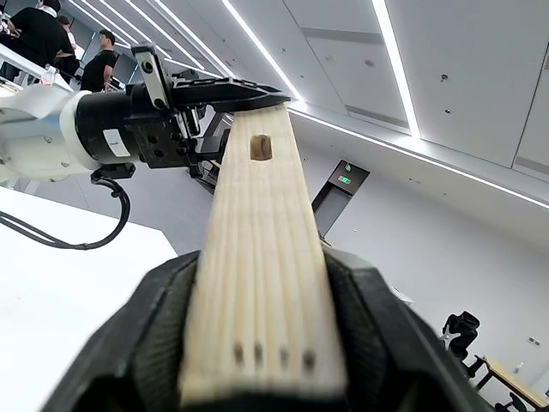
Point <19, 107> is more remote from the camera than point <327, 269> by 13.1 cm.
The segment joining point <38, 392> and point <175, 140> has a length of 34.8 cm.
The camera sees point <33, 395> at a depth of 29.8 cm.
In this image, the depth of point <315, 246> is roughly 8.5 cm.
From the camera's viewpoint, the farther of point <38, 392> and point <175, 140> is point <38, 392>.
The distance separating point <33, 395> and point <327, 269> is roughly 41.3 cm.
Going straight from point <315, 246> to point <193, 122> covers 18.1 cm.
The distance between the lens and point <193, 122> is 21.8 cm.
